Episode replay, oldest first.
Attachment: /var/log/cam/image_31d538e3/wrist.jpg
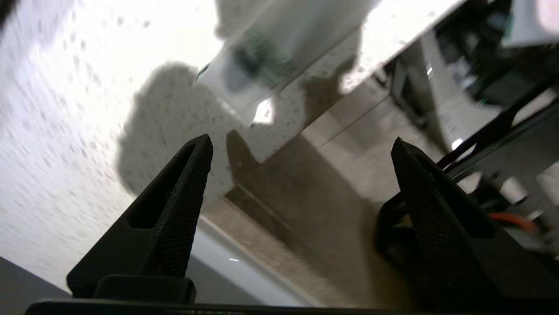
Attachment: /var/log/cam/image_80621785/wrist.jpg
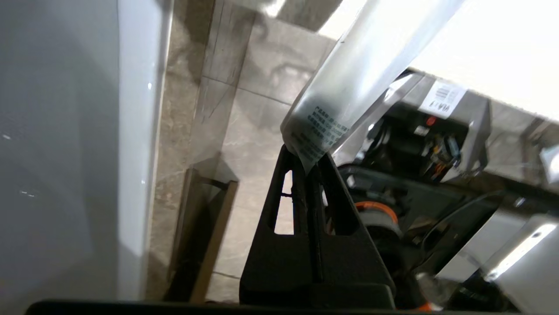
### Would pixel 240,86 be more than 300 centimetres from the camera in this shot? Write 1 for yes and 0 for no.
0

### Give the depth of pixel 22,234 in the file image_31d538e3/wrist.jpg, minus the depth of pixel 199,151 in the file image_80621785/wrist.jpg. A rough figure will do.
-50 centimetres

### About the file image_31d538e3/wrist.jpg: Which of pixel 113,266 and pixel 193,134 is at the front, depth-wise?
pixel 113,266

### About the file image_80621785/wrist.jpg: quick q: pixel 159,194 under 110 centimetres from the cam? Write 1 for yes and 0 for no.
1

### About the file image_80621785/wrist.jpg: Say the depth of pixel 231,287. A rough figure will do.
about 190 centimetres

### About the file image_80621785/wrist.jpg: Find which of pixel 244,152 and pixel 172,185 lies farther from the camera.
pixel 244,152

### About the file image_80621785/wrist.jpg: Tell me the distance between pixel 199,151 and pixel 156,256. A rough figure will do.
about 31 centimetres

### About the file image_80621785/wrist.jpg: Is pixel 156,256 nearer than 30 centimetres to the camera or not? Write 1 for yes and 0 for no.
0

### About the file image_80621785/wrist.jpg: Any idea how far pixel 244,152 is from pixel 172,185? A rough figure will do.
about 68 centimetres

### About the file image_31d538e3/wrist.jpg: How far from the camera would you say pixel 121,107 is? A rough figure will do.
about 15 centimetres

